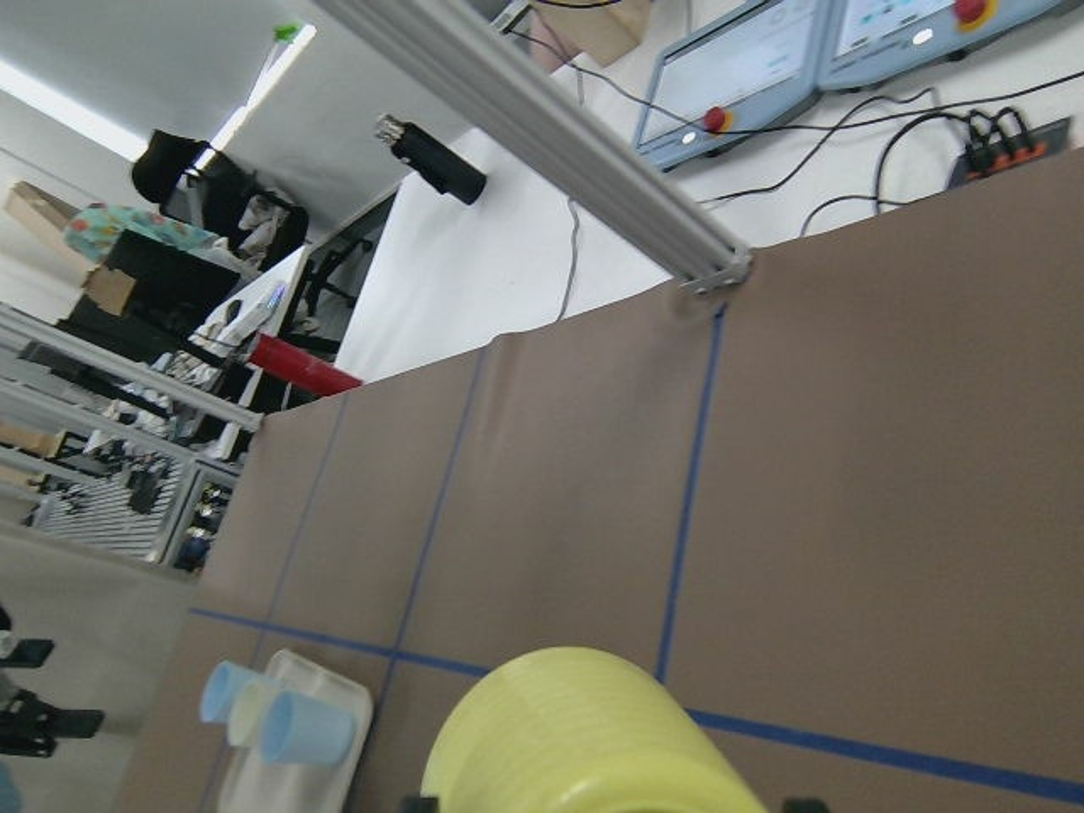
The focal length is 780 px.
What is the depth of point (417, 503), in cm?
99.9
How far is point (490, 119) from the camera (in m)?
0.574
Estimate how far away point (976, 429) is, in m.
0.498
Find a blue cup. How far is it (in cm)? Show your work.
Position in the image: (307, 729)
Opposite edges: (265, 724), (352, 738)
Apparent size = sqrt((352 - 265)^2 + (738 - 724)^2) = 88 px
True size: about 10.0 cm
Depth = focal length * true size / apparent size = 780 * 10.0 / 88 = 88.6 cm
